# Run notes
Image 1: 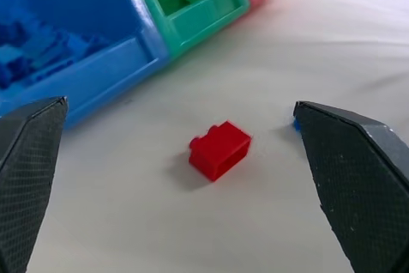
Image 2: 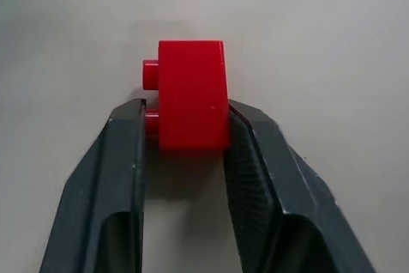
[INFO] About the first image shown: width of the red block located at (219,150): 2.4 cm.
